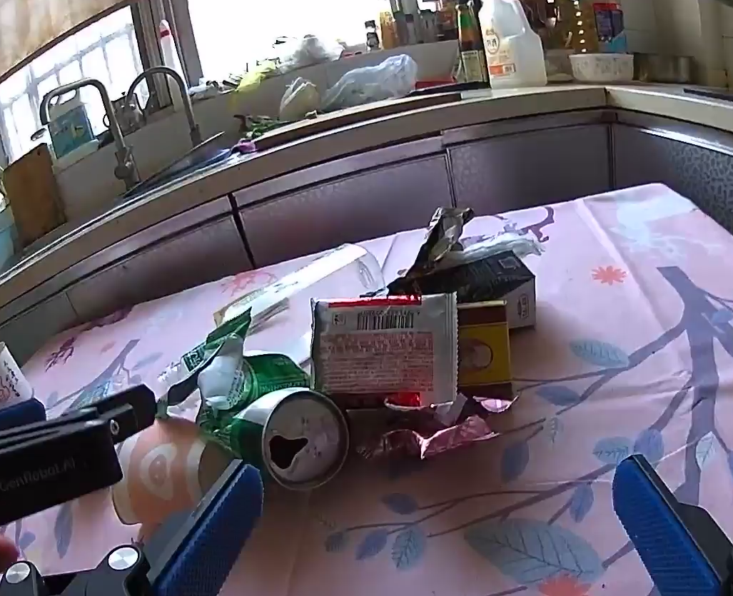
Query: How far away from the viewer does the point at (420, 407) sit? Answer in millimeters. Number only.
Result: 228
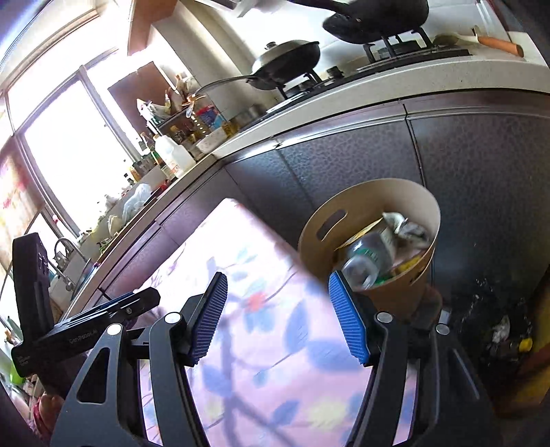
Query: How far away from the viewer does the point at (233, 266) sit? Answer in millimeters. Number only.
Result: 314
